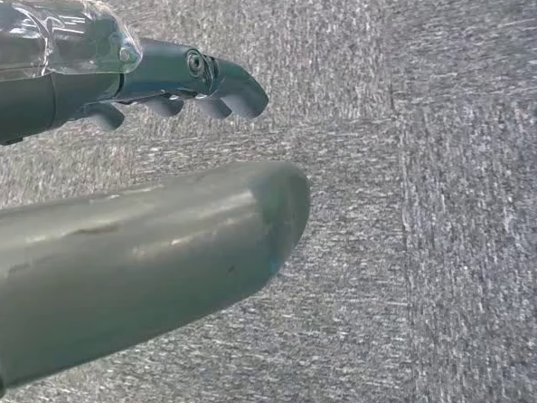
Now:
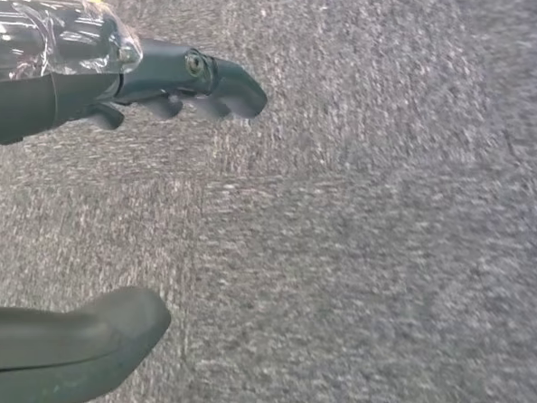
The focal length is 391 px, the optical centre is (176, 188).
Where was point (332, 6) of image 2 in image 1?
out of view
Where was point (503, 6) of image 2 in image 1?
out of view
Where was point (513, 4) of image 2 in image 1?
out of view
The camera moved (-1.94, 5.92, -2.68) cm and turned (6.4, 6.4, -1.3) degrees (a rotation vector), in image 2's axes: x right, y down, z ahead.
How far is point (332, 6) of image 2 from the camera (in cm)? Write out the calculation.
Match in image 1: out of view, so can't triangulate
Depth ≈ 60.9 cm
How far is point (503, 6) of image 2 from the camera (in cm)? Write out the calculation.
Match in image 1: out of view, so can't triangulate
Depth ≈ 53.3 cm
